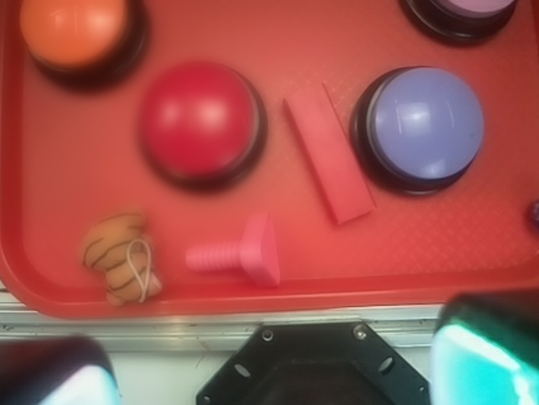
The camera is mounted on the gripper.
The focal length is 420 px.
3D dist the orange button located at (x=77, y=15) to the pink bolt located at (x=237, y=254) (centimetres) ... 18.1
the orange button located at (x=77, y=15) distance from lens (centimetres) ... 26.1
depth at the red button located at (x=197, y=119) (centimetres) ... 25.7
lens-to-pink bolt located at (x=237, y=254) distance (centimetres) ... 26.1
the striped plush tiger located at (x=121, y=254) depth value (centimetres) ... 25.3
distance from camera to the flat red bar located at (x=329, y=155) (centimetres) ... 27.5
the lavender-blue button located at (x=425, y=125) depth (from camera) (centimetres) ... 25.8
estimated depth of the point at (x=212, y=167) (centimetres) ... 26.3
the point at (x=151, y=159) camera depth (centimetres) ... 27.1
